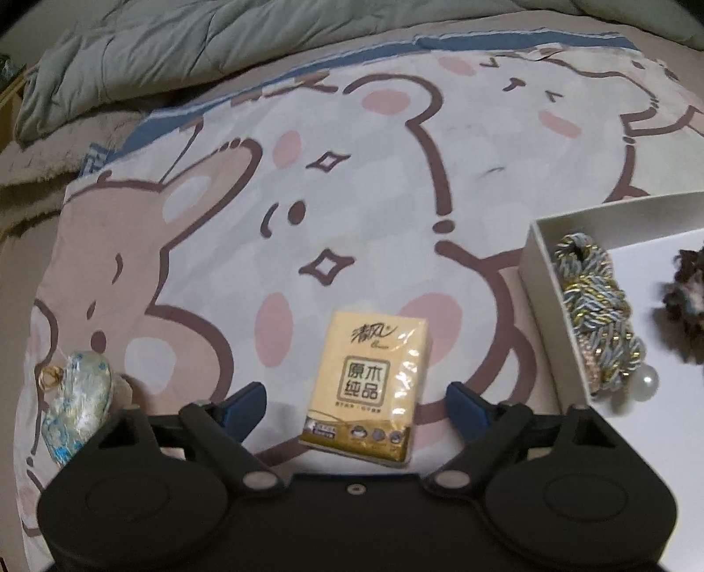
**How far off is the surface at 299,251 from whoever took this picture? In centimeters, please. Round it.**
Approximately 22 centimeters.

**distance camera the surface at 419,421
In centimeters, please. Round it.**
Approximately 16 centimeters.

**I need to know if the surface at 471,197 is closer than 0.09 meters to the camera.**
Nope.

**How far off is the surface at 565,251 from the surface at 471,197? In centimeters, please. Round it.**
Approximately 8 centimeters.

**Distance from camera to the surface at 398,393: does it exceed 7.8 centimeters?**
Yep.

